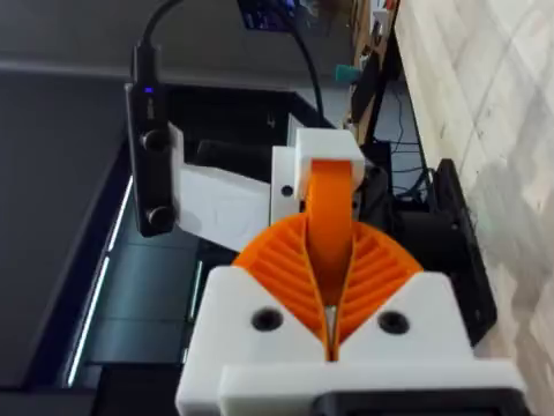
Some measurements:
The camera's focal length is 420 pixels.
The surface at (364, 87) closer than 2.3 ft to the lens? (Y/N) N.
How far from the camera would you say the surface at (165, 344) is (feet)? Just the number. 10.4
Who's farther from the camera here, the surface at (507, 202) or the surface at (154, 341)? surface at (154, 341)
Is the separation between the surface at (199, 19) and the camera under 5 ft? (Y/N) N.
Out of the surface at (146, 223) and the surface at (263, 135), which is closer in? surface at (146, 223)
